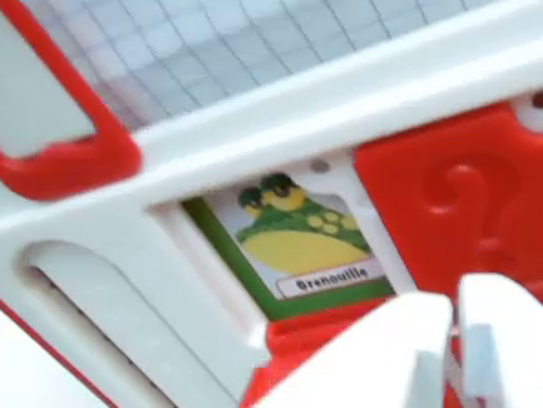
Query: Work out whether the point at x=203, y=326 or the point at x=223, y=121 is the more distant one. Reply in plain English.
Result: Of the point at x=203, y=326 and the point at x=223, y=121, the one farther from the camera is the point at x=203, y=326.
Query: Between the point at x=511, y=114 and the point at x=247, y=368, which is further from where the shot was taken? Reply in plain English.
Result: Ranking the point at x=247, y=368 and the point at x=511, y=114 by depth, the farther comes out as the point at x=247, y=368.
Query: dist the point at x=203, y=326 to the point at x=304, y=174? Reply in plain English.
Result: The real-world distance between the point at x=203, y=326 and the point at x=304, y=174 is approximately 1.4 inches.
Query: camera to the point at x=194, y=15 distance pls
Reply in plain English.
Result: From the look of it, the point at x=194, y=15 is 3.2 inches from the camera.
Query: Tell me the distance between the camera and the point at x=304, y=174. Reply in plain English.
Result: The point at x=304, y=174 appears at a camera distance of 3.5 inches.
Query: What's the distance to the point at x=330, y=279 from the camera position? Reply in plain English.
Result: The point at x=330, y=279 has a depth from the camera of 4.2 inches.
